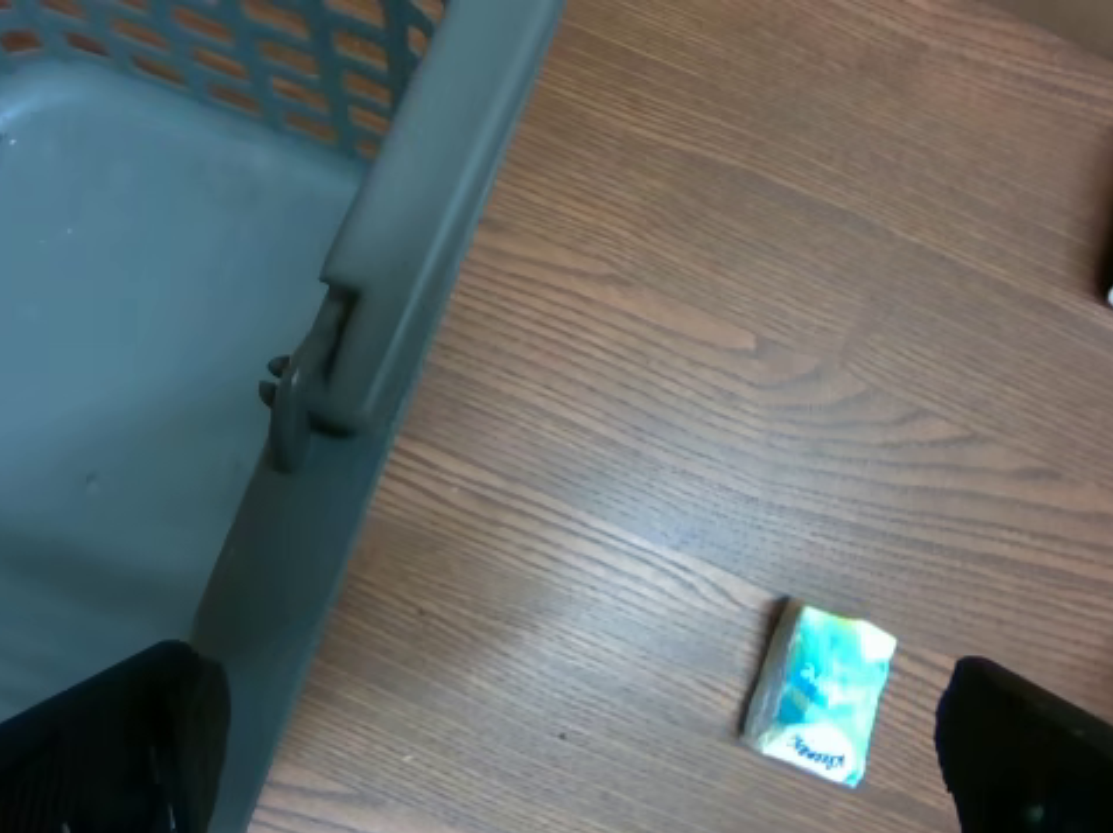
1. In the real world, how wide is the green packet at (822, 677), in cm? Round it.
~5 centimetres.
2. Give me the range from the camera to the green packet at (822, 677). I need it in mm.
~352 millimetres.
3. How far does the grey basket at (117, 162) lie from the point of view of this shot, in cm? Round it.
~38 centimetres.
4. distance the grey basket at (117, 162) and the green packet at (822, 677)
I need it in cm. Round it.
~43 centimetres.
